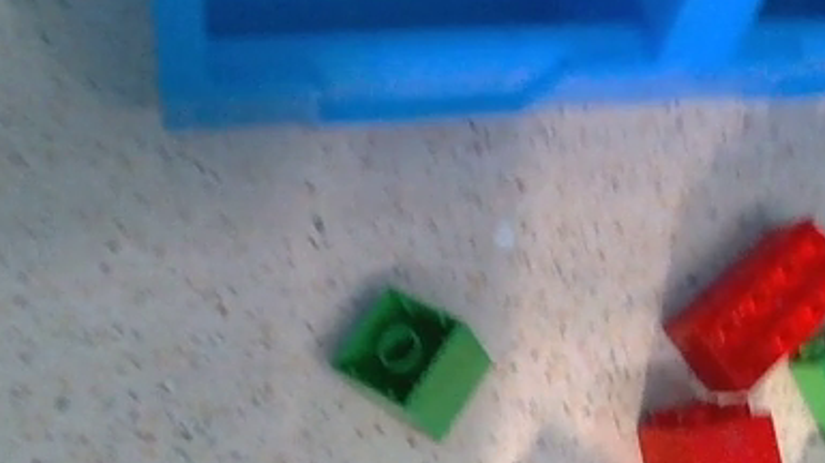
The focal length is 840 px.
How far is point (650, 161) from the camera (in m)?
0.302
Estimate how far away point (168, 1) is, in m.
0.187
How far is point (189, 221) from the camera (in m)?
0.260
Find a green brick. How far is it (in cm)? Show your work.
Pixel: (410, 352)
Opposite edges: (359, 321), (470, 395)
Size in pixels = sqrt((470 - 359)**2 + (395 - 321)**2) = 133 px
True size ~ 4.1 cm
Distance = focal length * true size / size in pixels = 840 * 4.1 / 133 = 25.9 cm
